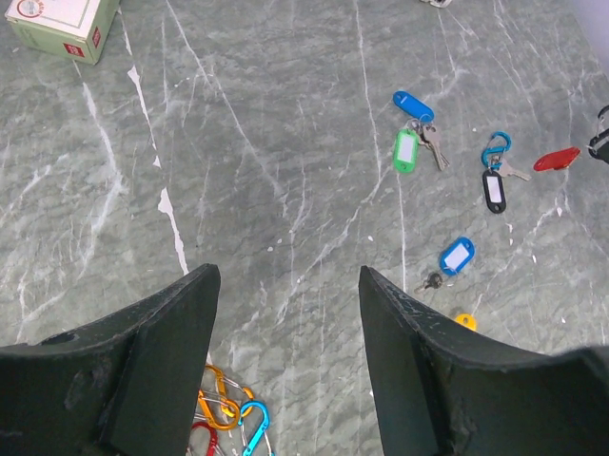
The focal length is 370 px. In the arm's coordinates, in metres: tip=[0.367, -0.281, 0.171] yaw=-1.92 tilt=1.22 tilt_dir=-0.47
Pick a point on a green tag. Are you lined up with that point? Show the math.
Green tag: at (406, 142)
Going straight down, the gripper lands at: (247, 316)
Error right in the image ≈ 0.151 m
Error up in the image ≈ 0.178 m
Image right, in the arm's axes = (cos(yaw), sin(yaw)) = (cos(-1.92), sin(-1.92)) = (-0.342, -0.940)
Image up, in the arm's axes = (-sin(yaw), cos(yaw)) = (0.940, -0.342)
Move = error right × image right + error up × image up = 0.151 × (-0.342, -0.940) + 0.178 × (0.940, -0.342) = (0.116, -0.203) m
Target = tip + move = (0.367, -0.281) + (0.116, -0.203) = (0.483, -0.484) m
Length of the move = √(0.116² + (-0.203)²) = 0.234 m
Lined up (within 0.02 m)? 0.234 ≥ 0.02, so no
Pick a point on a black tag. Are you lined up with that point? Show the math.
Black tag: at (491, 180)
Going straight down, the gripper lands at: (247, 316)
Error right in the image ≈ 0.251 m
Error up in the image ≈ 0.150 m
Image right, in the arm's axes = (cos(yaw), sin(yaw)) = (cos(-1.92), sin(-1.92)) = (-0.342, -0.940)
Image up, in the arm's axes = (-sin(yaw), cos(yaw)) = (0.940, -0.342)
Move = error right × image right + error up × image up = 0.251 × (-0.342, -0.940) + 0.150 × (0.940, -0.342) = (0.055, -0.287) m
Target = tip + move = (0.367, -0.281) + (0.055, -0.287) = (0.422, -0.568) m
Length of the move = √(0.055² + (-0.287)²) = 0.292 m
Lined up (within 0.02 m)? 0.292 ≥ 0.02, so no
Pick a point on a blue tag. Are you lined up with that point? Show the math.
Blue tag: at (460, 254)
Going straight down, the gripper lands at: (247, 316)
Error right in the image ≈ 0.200 m
Error up in the image ≈ 0.065 m
Image right, in the arm's axes = (cos(yaw), sin(yaw)) = (cos(-1.92), sin(-1.92)) = (-0.342, -0.940)
Image up, in the arm's axes = (-sin(yaw), cos(yaw)) = (0.940, -0.342)
Move = error right × image right + error up × image up = 0.200 × (-0.342, -0.940) + 0.065 × (0.940, -0.342) = (-0.007, -0.210) m
Target = tip + move = (0.367, -0.281) + (-0.007, -0.210) = (0.360, -0.491) m
Length of the move = √((-0.007)² + (-0.210)²) = 0.210 m
Lined up (within 0.02 m)? 0.210 ≥ 0.02, so no
